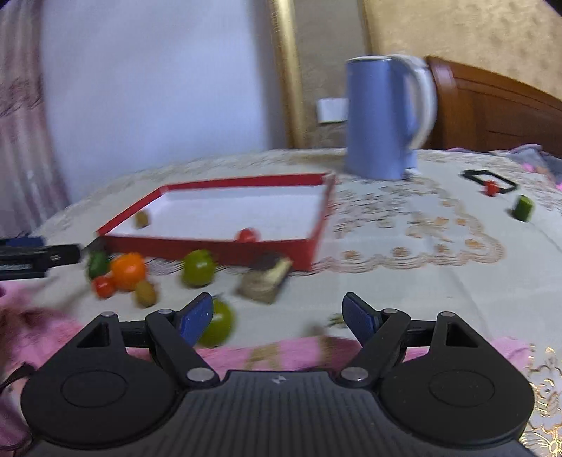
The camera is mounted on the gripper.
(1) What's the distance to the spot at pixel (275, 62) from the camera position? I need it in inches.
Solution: 32.1 in
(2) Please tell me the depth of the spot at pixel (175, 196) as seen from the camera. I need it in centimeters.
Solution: 45.9 cm
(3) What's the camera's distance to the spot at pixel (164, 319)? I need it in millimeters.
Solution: 83 mm
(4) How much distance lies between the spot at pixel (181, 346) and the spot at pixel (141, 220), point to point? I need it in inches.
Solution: 14.0 in
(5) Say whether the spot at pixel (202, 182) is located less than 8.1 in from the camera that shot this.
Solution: no
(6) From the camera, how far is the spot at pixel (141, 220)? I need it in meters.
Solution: 0.369 m
